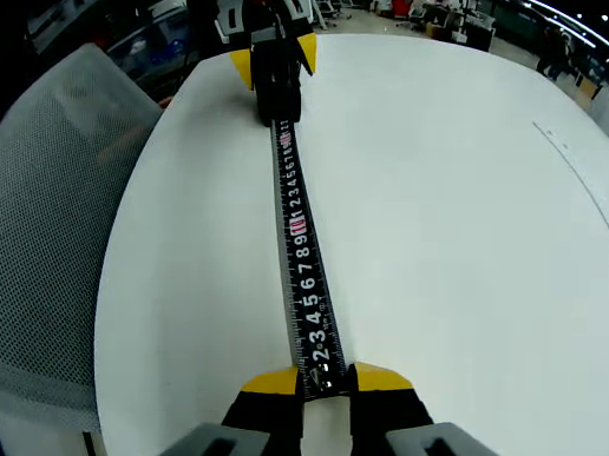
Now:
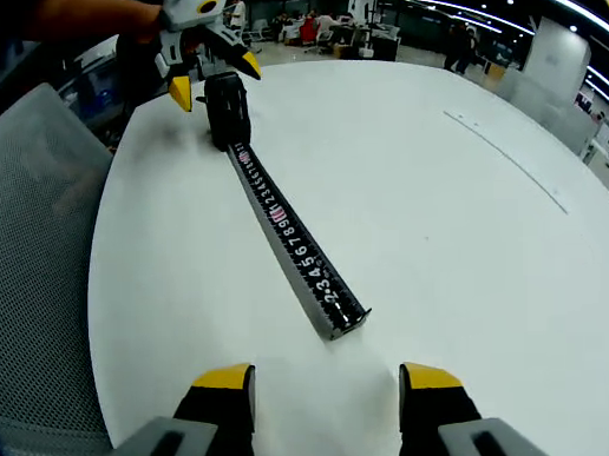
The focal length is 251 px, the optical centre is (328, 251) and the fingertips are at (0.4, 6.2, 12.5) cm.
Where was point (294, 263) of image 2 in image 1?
[292, 289]
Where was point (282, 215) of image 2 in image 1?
[302, 228]
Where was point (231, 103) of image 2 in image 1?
[277, 75]
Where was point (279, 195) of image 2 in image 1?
[305, 200]
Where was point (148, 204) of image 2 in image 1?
[183, 171]
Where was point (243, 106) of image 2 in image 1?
[293, 80]
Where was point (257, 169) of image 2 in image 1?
[294, 158]
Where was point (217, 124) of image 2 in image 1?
[262, 97]
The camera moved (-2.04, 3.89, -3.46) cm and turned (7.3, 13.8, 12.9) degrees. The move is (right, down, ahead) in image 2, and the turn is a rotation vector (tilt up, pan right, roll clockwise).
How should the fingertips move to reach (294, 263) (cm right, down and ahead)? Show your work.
In image 1: (292, 289)
Lens distortion: small
Without the rotation = (292, 289) rotated by (-7.3, -13.8, -12.9) degrees = (240, 341)
Parallax in y = 341 - 263 = 78 px
Pixels from centre = 341 - 251 = 90 px
Depth = (focal length * move down - pixels from centre * move ahead) / parallax = (251 * 3.89 - 90 * (-3.46)) / 78 = (976.39 - (-311.4)) / 78 = 1287.79 / 78 = 16.5 cm
Right of the camera = (x - centre x) * depth / focal length = (294 - 328) * 16.5 / 251 = -2.2 cm
Down from the camera = (y - centre y) * depth / focal length = (263 - 251) * 16.5 / 251 = 0.8 cm
From the fingertips = (right, down, depth) - fingertips = (-2.2, 0.8, 16.5) - (0.4, 6.2, 12.5) = (-2.6, -5.4, 4.0) cm
If I closed now, would that point be between the fingertips? no
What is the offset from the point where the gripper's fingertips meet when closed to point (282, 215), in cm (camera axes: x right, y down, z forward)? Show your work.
In image 1: (302, 228)
Lens distortion: small
Without the rotation = (302, 228) rotated by (-7.3, -13.8, -12.9) degrees = (237, 273)
Parallax in y = 273 - 215 = 58 px
Pixels from centre = 273 - 251 = 22 px
Depth = (focal length * move down - pixels from centre * move ahead) / parallax = (251 * 3.89 - 22 * (-3.46)) / 58 = (976.39 - (-76.12)) / 58 = 1052.51 / 58 = 18.1 cm
Right of the camera = (x - centre x) * depth / focal length = (282 - 328) * 18.1 / 251 = -3.3 cm
Down from the camera = (y - centre y) * depth / focal length = (215 - 251) * 18.1 / 251 = -2.6 cm
From the fingertips = (right, down, depth) - fingertips = (-3.3, -2.6, 18.1) - (0.4, 6.2, 12.5) = (-3.7, -8.8, 5.6) cm
If I closed now, would that point be between the fingertips? no
